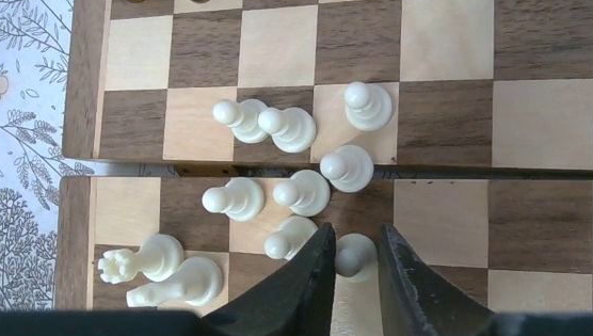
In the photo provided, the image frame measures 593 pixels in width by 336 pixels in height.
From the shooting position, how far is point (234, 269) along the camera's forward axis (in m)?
0.17

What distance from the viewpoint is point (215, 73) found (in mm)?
182

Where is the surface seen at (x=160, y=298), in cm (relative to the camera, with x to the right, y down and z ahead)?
(-4.3, 4.2, 15.3)

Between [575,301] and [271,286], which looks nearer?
[271,286]

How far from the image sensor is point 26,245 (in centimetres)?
24.9

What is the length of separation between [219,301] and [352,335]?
0.170ft

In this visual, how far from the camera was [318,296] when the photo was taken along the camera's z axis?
3.77 inches

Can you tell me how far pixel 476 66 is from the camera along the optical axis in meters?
0.14

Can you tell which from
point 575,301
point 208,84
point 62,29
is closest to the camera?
point 575,301

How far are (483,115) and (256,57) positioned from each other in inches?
3.35

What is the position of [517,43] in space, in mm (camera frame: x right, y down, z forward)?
(71, -40, 140)

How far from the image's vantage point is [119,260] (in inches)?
6.26

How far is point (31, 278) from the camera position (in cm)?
24.6

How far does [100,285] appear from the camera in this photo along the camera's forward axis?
0.20 meters

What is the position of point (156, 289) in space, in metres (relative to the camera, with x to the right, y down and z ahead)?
(-0.044, 0.039, 0.153)

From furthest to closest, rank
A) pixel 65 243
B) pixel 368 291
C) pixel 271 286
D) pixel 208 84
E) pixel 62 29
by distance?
pixel 62 29
pixel 65 243
pixel 208 84
pixel 368 291
pixel 271 286

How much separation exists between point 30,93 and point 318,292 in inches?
8.67

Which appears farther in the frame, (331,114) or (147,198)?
(147,198)

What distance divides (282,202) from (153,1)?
4.23 inches

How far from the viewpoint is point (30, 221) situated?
249 millimetres

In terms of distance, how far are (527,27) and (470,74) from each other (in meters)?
0.02

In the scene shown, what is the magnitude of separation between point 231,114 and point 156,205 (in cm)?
5.8

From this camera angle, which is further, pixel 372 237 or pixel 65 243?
pixel 65 243
